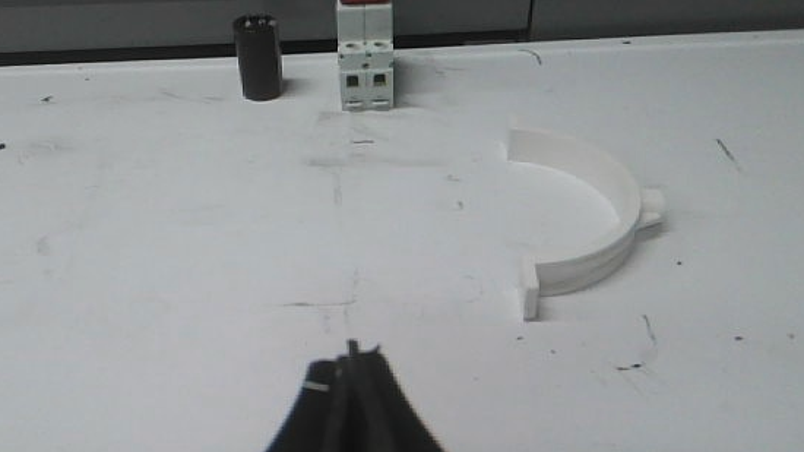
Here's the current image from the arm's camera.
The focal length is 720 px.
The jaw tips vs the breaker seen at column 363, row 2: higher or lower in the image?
Lower.
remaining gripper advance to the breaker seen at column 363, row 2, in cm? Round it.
About 37 cm.
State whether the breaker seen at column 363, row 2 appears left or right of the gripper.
Right.
